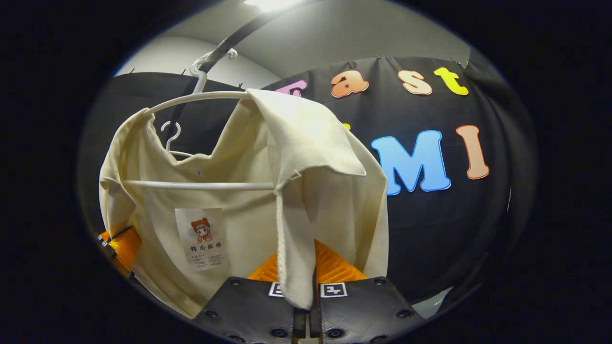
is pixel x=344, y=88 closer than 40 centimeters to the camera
nope
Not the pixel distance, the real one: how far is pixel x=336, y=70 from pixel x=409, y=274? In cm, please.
134.4 centimeters
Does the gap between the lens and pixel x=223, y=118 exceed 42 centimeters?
yep
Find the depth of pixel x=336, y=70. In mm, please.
770 millimeters
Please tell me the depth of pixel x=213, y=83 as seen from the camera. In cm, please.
85.7 centimeters
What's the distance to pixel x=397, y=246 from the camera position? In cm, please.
47.3 centimeters
